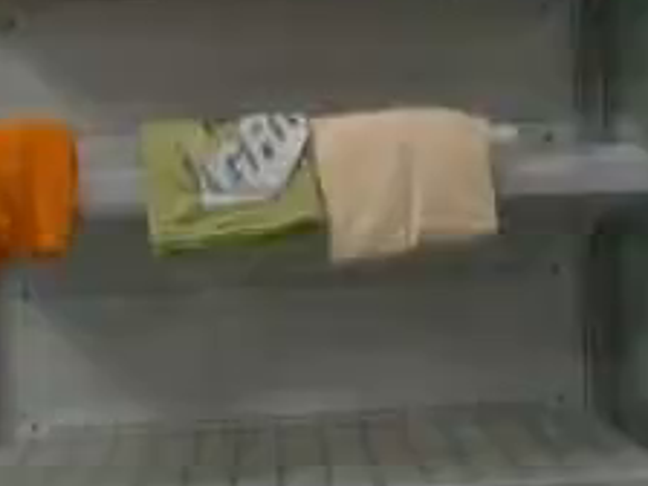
If I'm looking through this camera, how far away is the spot at [30, 472], in meters? A rough figure will do. Answer: I'd estimate 1.2m.
If I'm looking through this camera, how far away is the spot at [426, 50], in meters? A rough figure will do. Answer: I'd estimate 1.5m.
If I'm looking through this camera, how far away is the spot at [409, 227], in meters? A rough figure will do. Answer: I'd estimate 1.1m.
If I'm looking through this camera, how far away is the spot at [377, 4], in meters? A rough figure will do. Answer: I'd estimate 1.5m.
If I'm looking through this camera, how far away is the spot at [634, 99], in meters? A rough figure will do. Answer: I'd estimate 1.3m.
If I'm looking through this camera, how far away is the spot at [215, 461], in meters? A rough figure will do. Answer: I'd estimate 1.2m.
From the camera, how far is the spot at [91, 128], in meters? A rough figure will do. Answer: 1.5m or so.
